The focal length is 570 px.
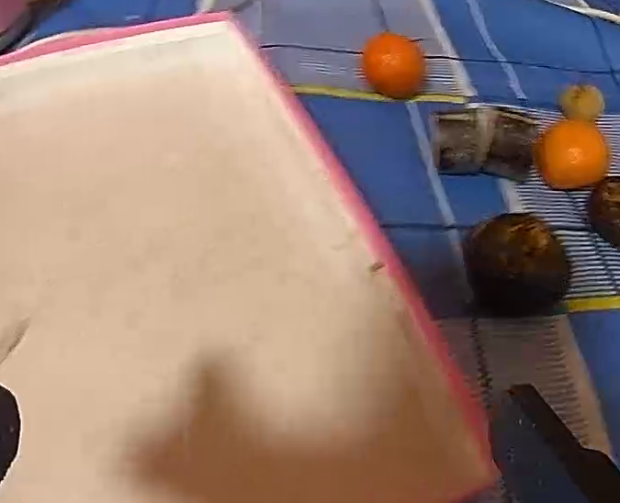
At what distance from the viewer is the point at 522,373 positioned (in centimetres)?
20.6

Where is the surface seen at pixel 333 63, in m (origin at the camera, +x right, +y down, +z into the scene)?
(0.017, -0.119, 0.345)

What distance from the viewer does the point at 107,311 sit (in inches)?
8.22

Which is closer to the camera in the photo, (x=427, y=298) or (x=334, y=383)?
(x=334, y=383)

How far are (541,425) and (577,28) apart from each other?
1.263 feet

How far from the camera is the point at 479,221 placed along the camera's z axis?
0.858 ft

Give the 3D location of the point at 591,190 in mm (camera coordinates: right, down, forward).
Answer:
(145, -29, 263)

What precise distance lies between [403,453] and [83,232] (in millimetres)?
162

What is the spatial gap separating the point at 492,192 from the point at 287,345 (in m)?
0.140

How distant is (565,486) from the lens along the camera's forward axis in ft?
0.260

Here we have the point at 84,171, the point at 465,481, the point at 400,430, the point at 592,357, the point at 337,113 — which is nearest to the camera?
the point at 465,481

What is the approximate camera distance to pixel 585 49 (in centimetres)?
37.3

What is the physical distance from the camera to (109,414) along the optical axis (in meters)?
0.181

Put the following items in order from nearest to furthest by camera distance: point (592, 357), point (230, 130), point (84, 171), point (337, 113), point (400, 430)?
point (400, 430)
point (592, 357)
point (84, 171)
point (230, 130)
point (337, 113)

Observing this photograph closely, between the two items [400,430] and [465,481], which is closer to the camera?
[465,481]

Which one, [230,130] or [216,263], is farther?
[230,130]

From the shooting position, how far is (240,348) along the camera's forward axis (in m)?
0.202

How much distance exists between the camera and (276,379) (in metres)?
0.195

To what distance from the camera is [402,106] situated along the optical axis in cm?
32.0

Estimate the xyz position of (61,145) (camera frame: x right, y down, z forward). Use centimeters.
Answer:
(-13.1, -5.6, 27.5)

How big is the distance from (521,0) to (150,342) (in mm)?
384

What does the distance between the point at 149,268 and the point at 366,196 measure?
0.107 meters

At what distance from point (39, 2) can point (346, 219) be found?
0.355 m
